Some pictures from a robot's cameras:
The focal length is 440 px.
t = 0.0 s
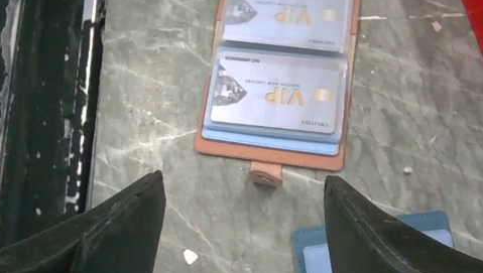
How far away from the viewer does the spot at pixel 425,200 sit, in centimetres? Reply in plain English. Close to 29 cm.
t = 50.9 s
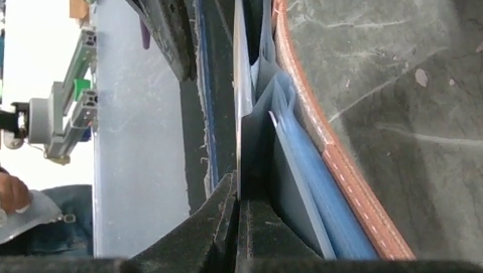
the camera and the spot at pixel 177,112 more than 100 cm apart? No.
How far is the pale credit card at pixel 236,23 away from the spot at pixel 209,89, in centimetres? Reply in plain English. About 24 cm apart.
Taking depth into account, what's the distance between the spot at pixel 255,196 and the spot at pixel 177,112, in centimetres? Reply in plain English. Straight line: 32 cm.
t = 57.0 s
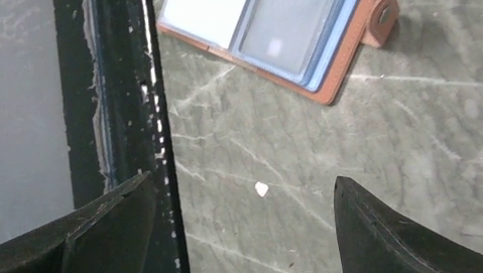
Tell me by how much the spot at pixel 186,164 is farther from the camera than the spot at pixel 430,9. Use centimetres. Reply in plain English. The gap is 10 cm.
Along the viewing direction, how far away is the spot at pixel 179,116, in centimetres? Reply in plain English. Looks like 33 cm.
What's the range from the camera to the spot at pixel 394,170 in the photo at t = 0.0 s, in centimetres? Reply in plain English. About 30 cm.
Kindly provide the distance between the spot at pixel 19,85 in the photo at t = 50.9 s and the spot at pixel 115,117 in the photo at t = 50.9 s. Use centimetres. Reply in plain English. 213 cm
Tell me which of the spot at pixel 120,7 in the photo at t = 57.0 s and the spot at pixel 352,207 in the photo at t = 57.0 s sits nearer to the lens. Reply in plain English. The spot at pixel 352,207 in the photo at t = 57.0 s is in front.
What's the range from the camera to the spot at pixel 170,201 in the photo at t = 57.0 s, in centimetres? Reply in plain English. Roughly 33 cm from the viewpoint.
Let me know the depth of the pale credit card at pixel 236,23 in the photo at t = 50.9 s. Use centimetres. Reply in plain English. 13 cm, roughly.
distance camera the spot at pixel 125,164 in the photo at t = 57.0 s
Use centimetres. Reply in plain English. I'd say 36 cm.
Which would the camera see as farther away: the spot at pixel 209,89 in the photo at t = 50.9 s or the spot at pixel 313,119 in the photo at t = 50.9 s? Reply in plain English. It's the spot at pixel 209,89 in the photo at t = 50.9 s.
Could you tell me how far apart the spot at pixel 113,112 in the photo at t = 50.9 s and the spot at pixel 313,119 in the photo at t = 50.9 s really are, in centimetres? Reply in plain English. Just about 61 cm.
